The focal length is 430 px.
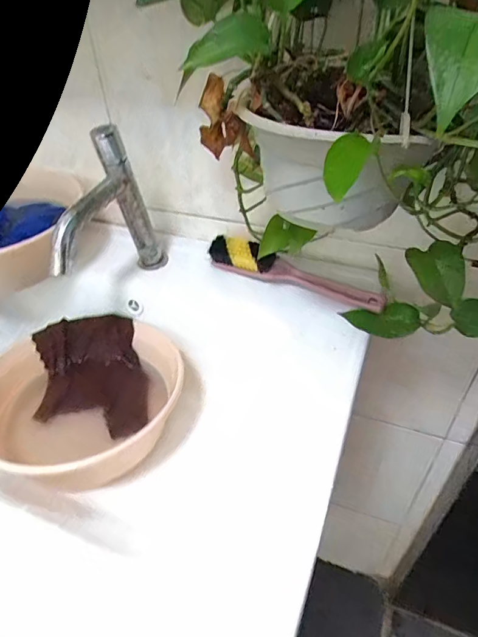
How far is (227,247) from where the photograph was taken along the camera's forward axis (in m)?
0.549

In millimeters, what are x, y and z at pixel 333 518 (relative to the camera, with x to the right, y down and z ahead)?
(220, 467, 1009)

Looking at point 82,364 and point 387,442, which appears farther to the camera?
point 387,442

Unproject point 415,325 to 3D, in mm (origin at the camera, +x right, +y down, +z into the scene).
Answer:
(191, 8, 469)

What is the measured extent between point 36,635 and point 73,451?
221mm

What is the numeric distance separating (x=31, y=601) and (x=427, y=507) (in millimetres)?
790

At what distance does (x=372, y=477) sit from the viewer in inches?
33.69

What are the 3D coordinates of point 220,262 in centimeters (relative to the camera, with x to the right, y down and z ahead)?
(-2.4, -7.2, 55.9)

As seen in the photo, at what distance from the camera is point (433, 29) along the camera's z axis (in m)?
0.223

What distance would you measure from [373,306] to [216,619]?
334mm

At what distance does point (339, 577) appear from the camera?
113.8 cm

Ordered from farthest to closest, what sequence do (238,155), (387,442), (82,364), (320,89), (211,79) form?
(387,442) → (82,364) → (238,155) → (211,79) → (320,89)

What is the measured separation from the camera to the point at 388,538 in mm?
977

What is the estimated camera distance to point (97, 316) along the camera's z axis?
577 millimetres

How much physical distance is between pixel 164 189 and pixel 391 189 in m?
0.345

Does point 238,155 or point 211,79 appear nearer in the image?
point 211,79

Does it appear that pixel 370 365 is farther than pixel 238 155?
Yes

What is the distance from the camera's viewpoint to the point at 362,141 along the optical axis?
0.895 ft

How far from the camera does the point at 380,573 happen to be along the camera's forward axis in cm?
109.4

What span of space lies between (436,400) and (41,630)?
1.851 feet

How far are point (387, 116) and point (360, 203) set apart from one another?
62mm

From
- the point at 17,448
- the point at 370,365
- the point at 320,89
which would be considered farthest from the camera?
the point at 370,365

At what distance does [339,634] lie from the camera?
1.044m
